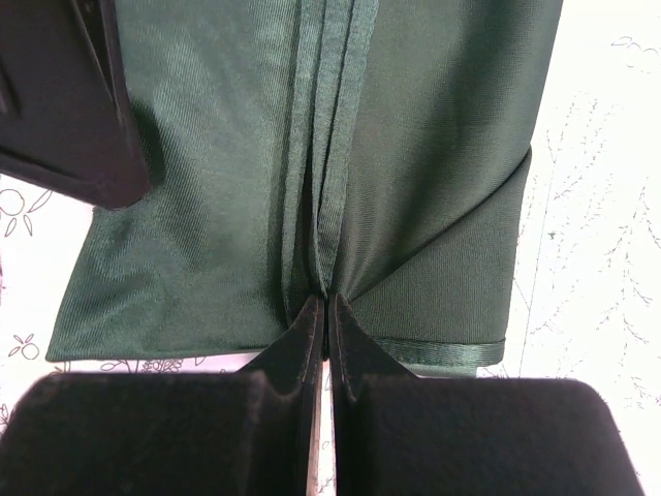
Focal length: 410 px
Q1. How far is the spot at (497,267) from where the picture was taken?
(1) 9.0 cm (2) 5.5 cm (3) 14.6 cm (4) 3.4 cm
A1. (3)

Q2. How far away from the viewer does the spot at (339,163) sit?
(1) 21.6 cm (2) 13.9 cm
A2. (2)

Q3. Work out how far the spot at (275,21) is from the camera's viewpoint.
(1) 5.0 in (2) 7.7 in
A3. (1)

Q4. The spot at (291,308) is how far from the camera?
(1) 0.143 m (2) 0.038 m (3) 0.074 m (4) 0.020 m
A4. (1)

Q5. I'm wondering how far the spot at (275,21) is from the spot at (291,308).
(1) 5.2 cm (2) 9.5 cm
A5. (2)

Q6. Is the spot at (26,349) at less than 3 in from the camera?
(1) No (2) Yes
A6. (1)

